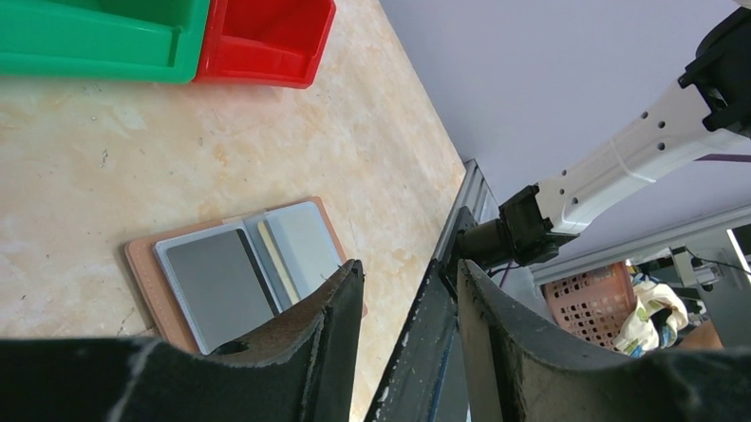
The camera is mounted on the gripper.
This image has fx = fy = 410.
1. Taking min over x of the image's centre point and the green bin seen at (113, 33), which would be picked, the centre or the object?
the object
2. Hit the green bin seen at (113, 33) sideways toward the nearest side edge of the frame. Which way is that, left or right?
left
